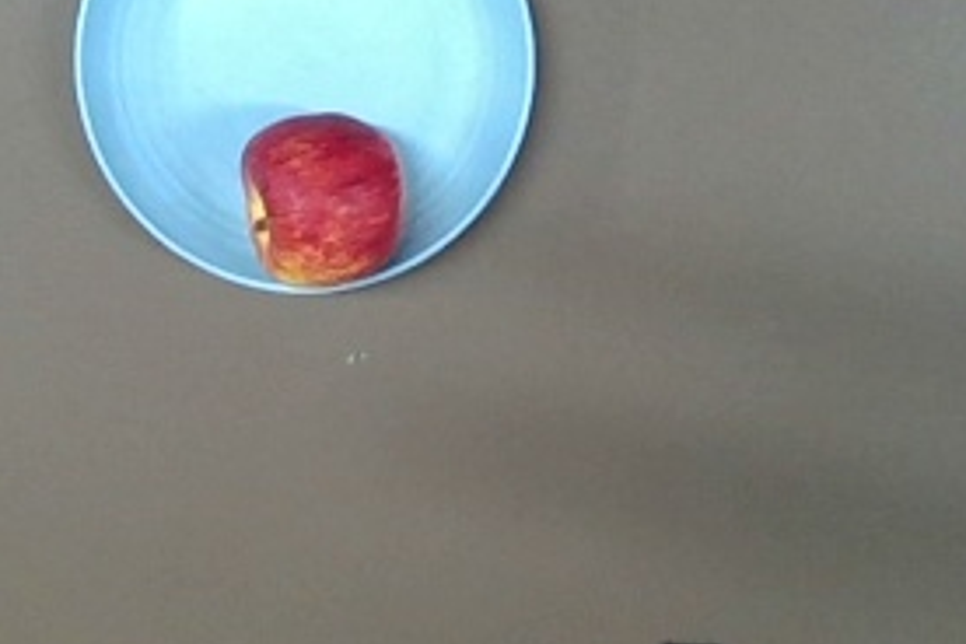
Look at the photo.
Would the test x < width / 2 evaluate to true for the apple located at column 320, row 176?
Yes
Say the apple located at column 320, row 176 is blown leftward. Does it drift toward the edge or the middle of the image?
The edge
